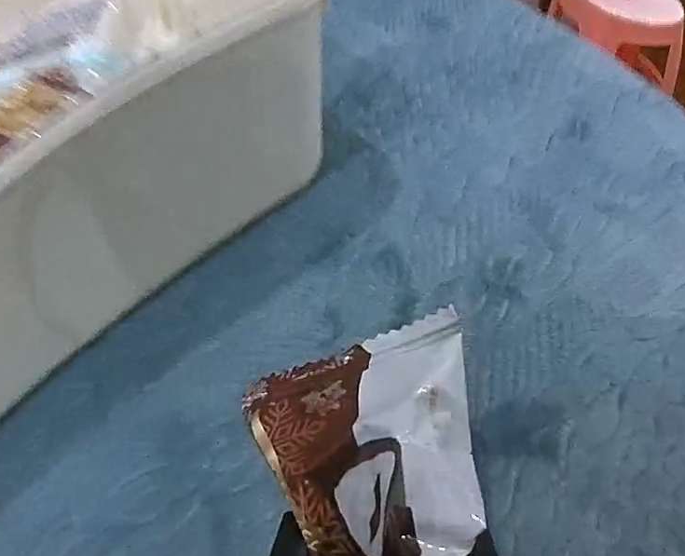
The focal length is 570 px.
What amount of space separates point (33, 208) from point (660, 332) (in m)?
0.183

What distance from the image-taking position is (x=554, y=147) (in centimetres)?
20.4

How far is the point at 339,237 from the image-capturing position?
0.615 feet

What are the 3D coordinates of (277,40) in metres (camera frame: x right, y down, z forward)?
(-0.018, -0.067, 0.151)

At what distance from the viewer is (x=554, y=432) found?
145mm

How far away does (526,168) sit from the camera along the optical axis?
0.652 feet

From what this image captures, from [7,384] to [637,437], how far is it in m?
0.196

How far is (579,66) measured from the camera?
0.232 meters

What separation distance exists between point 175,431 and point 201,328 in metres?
0.034

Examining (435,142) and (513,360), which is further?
(435,142)

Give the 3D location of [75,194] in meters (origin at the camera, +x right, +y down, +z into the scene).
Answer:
(-0.071, -0.025, 0.140)

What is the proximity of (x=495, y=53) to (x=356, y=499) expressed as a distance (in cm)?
21.5

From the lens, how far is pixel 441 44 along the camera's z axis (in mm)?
244

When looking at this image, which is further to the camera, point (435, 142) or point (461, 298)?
point (435, 142)

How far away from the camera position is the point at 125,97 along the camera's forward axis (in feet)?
0.428

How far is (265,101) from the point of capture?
16.5cm

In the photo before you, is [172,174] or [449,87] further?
[449,87]

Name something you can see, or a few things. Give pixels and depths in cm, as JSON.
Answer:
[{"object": "brown-and-white snack packet", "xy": [376, 489], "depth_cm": 8.6}, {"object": "white bin", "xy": [154, 191], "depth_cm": 16.0}, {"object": "blue cloth", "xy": [610, 275], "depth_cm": 17.2}]
